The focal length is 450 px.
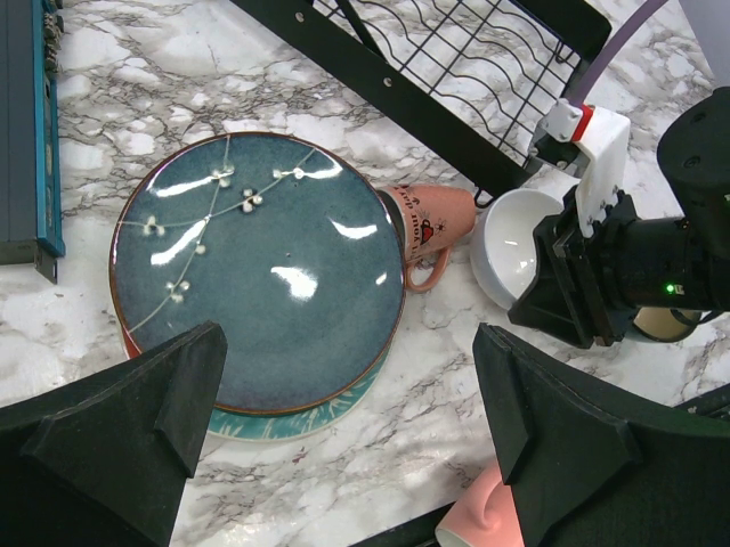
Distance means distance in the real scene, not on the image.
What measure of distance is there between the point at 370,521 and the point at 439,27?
52.5 cm

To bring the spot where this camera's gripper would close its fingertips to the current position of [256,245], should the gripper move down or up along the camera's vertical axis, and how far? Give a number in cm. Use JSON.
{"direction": "up", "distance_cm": 4.5}

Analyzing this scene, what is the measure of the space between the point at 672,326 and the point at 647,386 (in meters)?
0.085

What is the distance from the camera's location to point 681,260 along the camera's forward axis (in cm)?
24.6

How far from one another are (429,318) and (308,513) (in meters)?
0.193

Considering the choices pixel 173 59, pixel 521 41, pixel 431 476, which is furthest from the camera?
pixel 521 41

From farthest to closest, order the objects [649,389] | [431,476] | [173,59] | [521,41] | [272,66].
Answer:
[521,41] > [649,389] > [272,66] > [173,59] > [431,476]

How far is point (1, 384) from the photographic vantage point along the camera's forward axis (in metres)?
0.303

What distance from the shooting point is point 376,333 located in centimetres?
34.5

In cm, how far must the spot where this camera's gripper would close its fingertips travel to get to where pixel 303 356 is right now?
19.2

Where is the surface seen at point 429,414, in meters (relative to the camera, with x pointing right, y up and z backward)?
(0.054, -0.119, -0.394)

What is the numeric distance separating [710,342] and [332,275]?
1.556 feet

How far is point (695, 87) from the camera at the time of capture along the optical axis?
0.657 m

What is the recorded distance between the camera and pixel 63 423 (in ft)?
0.239

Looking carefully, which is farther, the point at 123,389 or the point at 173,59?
the point at 173,59

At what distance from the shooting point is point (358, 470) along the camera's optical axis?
363 millimetres

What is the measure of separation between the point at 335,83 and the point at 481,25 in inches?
8.61

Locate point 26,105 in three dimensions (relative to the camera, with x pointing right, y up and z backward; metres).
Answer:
(-0.245, 0.124, -0.316)

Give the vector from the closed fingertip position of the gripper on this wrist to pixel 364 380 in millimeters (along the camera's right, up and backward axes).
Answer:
(3, -61, -206)

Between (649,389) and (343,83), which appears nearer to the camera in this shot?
(343,83)

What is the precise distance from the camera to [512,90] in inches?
21.00

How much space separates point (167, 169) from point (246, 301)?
11.0cm

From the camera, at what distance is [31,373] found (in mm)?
310

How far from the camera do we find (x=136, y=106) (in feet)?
1.260

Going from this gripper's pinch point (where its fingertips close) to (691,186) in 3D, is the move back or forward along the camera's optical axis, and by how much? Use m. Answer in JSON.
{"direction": "forward", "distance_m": 0.040}

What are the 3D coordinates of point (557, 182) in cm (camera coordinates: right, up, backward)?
(21.8, 11.2, -51.6)
